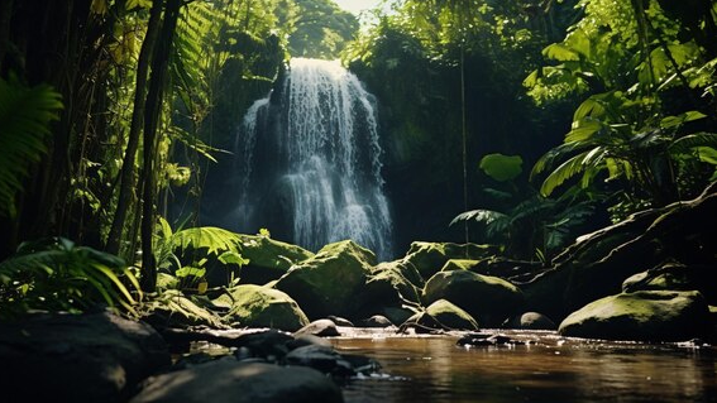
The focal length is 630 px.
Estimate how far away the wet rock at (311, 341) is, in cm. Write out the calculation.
Edges: (290, 343), (332, 345)
True span ≈ 31.7 cm
Span in pixels = √((332 - 290)² + (345 - 343)²) = 42 px
Depth = focal length × true span / span in pixels = 630 × 31.7 / 42 = 475.5 cm
